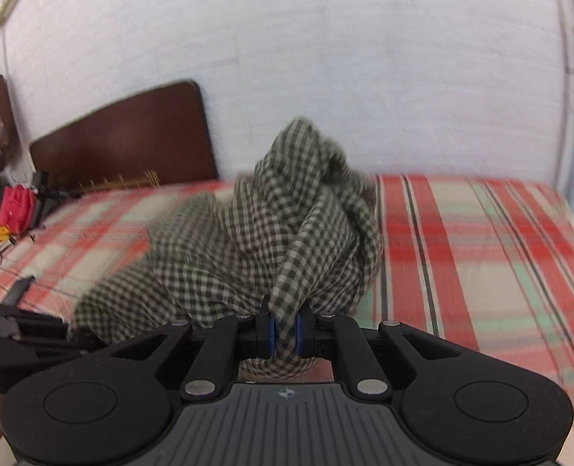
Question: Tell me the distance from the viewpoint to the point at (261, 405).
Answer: Around 52 mm.

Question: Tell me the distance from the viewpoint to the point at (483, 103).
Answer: Around 389 mm.

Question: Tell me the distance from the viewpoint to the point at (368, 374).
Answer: Around 62 mm.

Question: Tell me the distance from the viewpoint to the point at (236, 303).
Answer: Around 149 mm.

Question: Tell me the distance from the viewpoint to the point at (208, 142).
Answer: Around 593 mm.

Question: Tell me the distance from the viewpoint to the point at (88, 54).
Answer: Around 527 mm.

